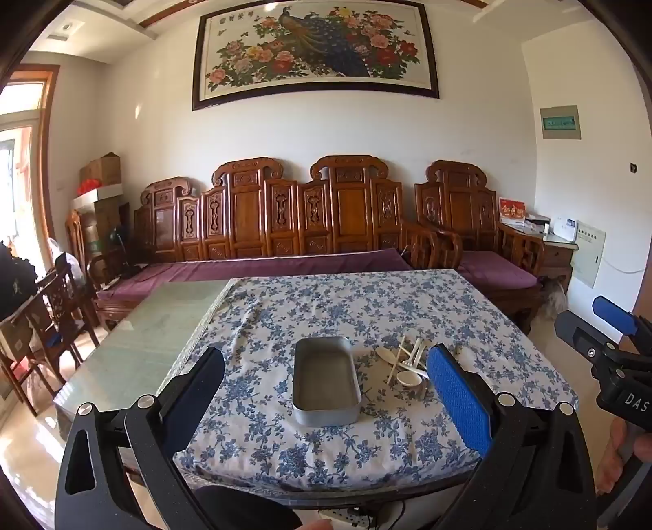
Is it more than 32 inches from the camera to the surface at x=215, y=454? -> Nope.
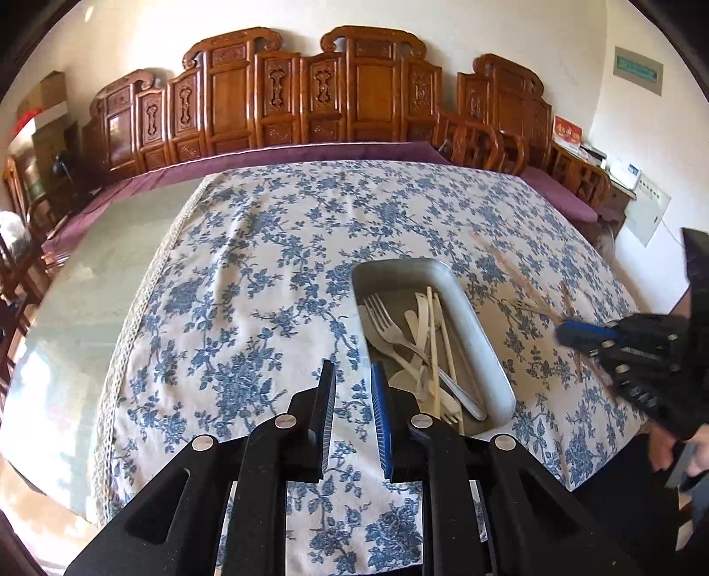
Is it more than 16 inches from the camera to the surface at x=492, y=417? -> Nope.
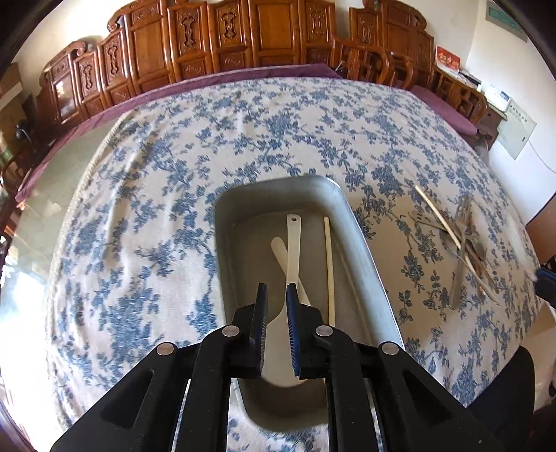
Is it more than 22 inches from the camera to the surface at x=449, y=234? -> Nope.
